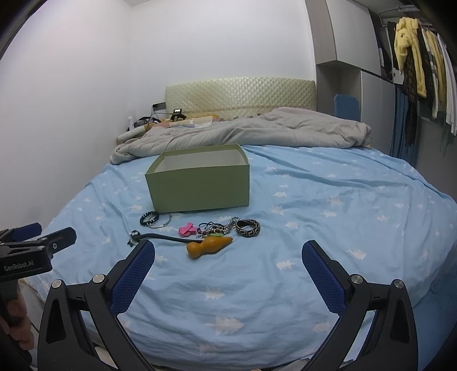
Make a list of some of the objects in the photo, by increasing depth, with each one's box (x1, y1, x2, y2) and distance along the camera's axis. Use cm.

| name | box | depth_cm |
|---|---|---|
| orange gourd | [187, 236, 233, 259] | 29.0 |
| black cord necklace | [128, 230, 203, 247] | 32.9 |
| pink hair clip | [179, 222, 197, 237] | 34.2 |
| black patterned bracelet | [235, 219, 260, 237] | 35.3 |
| silver chain bracelet | [197, 216, 240, 238] | 35.7 |
| green box | [145, 144, 250, 213] | 38.1 |
| black beaded bracelet | [140, 211, 159, 227] | 40.2 |
| gray blanket | [111, 107, 371, 164] | 111.4 |
| yellow headboard | [165, 77, 316, 120] | 171.3 |

